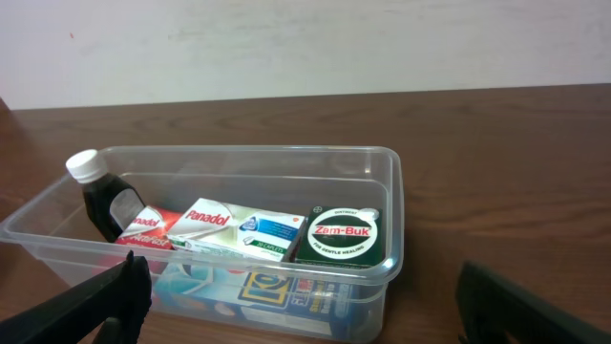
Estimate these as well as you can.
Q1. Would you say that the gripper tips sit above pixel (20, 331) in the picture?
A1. yes

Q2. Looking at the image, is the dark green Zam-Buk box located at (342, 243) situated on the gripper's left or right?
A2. right

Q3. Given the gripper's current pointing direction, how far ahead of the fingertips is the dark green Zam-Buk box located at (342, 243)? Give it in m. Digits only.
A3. 0.124

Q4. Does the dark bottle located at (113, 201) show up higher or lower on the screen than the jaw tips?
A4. higher

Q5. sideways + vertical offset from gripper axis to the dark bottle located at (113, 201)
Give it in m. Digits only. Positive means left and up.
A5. +0.194, -0.087

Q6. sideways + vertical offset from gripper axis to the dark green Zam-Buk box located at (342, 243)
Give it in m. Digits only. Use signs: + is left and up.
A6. -0.030, -0.079

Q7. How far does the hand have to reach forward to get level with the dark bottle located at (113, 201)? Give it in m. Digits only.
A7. 0.198

